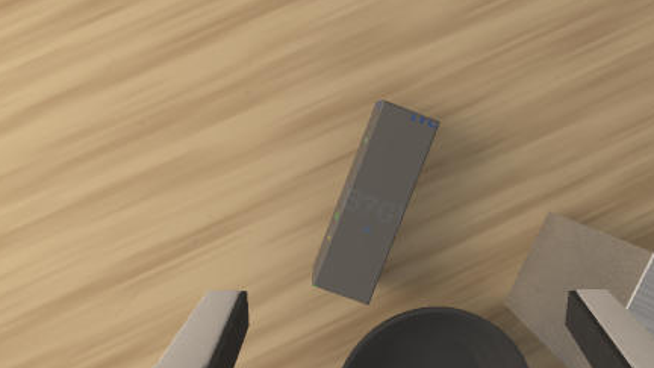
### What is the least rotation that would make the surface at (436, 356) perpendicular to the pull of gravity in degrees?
0 degrees

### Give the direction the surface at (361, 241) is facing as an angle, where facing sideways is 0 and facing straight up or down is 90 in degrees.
90 degrees

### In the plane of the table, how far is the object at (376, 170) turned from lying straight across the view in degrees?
69 degrees

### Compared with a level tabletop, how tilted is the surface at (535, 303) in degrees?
90 degrees

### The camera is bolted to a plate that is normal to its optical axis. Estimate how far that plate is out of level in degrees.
7 degrees

